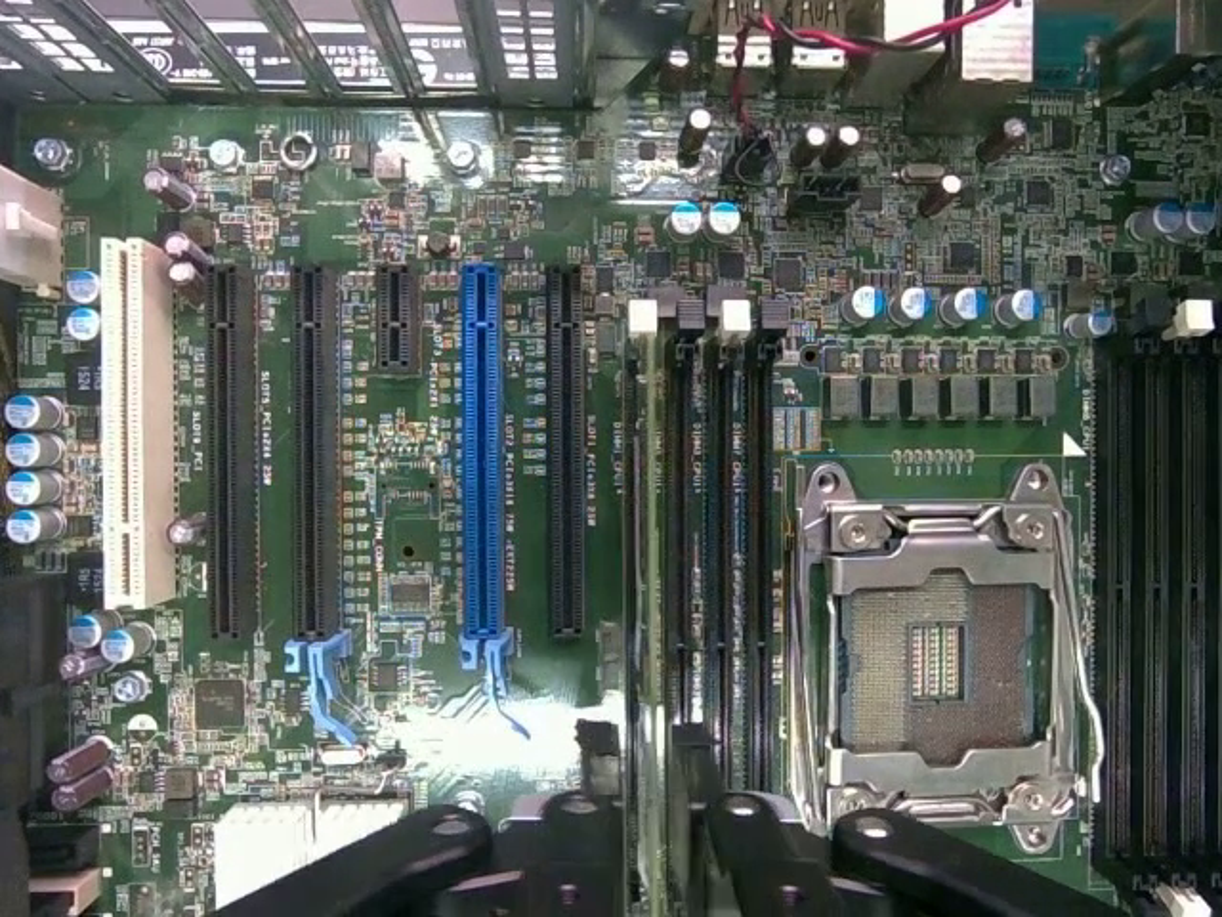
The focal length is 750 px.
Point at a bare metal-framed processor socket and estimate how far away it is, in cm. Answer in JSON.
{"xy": [936, 660], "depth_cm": 19.5}
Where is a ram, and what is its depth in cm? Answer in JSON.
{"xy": [653, 537], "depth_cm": 19.2}
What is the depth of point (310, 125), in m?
0.189
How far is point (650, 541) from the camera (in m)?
0.192
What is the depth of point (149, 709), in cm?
18.8
